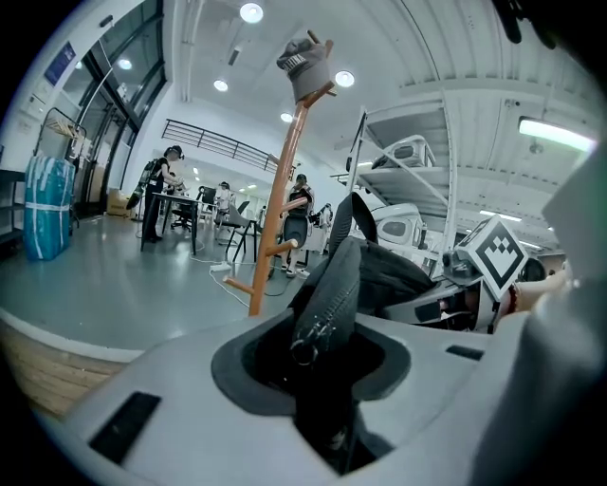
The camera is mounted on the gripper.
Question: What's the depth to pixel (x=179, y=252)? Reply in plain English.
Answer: 5.3ft from the camera.

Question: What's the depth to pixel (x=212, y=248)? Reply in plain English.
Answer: 7.1ft from the camera.

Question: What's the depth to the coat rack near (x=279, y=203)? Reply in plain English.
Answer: 1.0ft from the camera.

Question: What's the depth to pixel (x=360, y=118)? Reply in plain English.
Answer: 2.6ft from the camera.

